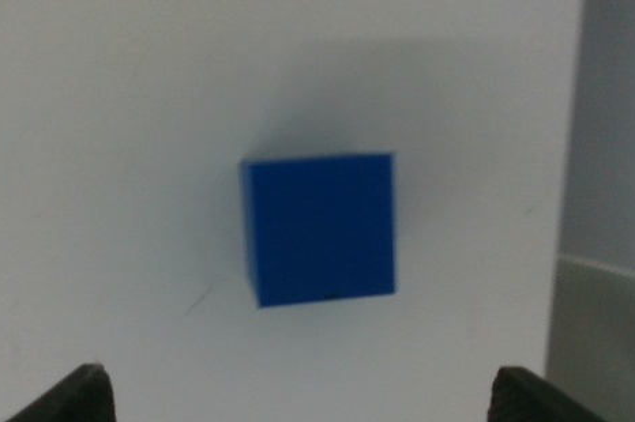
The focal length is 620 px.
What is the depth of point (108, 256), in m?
0.26
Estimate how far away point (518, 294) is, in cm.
28.9
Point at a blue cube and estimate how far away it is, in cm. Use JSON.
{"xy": [319, 198], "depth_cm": 21.8}
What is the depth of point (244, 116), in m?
0.26
